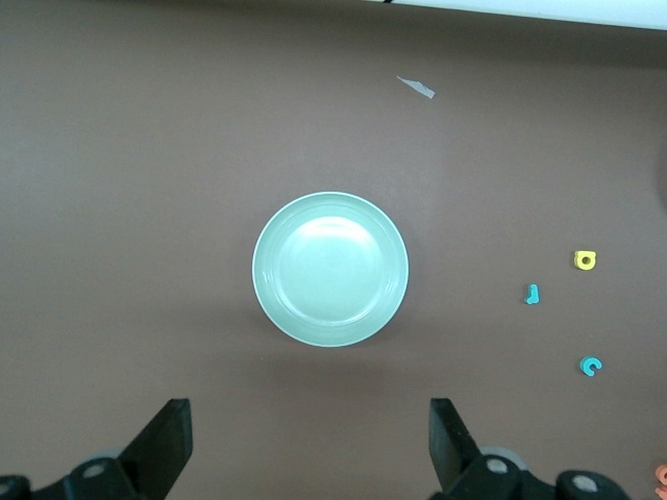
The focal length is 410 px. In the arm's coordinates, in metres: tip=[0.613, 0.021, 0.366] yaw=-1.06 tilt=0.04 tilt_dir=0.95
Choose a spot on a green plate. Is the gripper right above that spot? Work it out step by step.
Green plate: pixel (329, 259)
Going straight down, the gripper lands at: (333, 286)
Offset right in the image ≈ -0.005 m
Offset up in the image ≈ 0.035 m
Image right, in the arm's axes = (cos(yaw), sin(yaw)) = (cos(-1.06), sin(-1.06)) = (0.489, -0.872)
Image up, in the arm's axes = (-sin(yaw), cos(yaw)) = (0.872, 0.489)
Move = offset right × image right + offset up × image up = -0.005 × (0.489, -0.872) + 0.035 × (0.872, 0.489) = (0.028, 0.021) m
Target = tip + move = (0.613, 0.021) + (0.028, 0.021) = (0.641, 0.042) m
Distance to move = √(0.028² + 0.021²) = 0.035 m
Lined up (within 0.02 m)? 0.035 ≥ 0.02, so no
